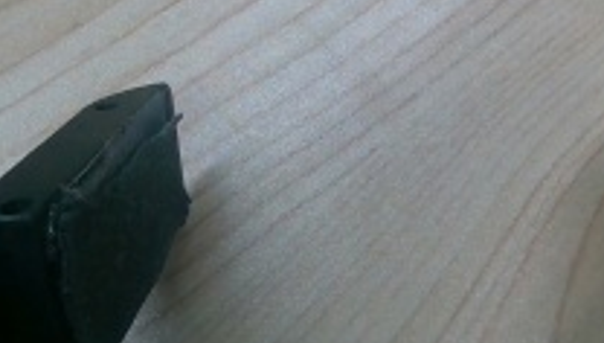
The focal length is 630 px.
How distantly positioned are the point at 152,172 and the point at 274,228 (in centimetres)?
2.6

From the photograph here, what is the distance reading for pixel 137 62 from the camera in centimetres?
11.7

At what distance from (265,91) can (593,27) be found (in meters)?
0.062

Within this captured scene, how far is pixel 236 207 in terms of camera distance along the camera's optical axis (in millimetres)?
104

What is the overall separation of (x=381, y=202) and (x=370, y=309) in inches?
0.68

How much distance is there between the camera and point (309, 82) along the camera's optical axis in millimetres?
112

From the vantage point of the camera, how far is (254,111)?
0.111 metres

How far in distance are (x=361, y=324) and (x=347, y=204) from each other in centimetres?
1.9

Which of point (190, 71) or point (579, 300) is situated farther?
point (190, 71)

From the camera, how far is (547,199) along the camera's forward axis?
0.100 meters

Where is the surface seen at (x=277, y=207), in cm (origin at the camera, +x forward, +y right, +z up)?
(10.4, -0.4, -0.6)

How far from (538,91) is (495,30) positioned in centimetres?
1.5

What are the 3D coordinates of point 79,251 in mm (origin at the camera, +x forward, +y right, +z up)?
(67, -22, -8)

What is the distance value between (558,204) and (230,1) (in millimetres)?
70

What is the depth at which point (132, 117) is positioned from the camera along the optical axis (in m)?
0.080

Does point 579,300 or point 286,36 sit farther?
point 286,36

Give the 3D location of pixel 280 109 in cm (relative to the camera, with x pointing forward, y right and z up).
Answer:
(11.0, -0.3, 1.1)

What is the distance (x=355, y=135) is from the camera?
0.107m

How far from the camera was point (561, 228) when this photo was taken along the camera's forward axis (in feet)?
0.320

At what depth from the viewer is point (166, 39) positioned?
0.118 meters
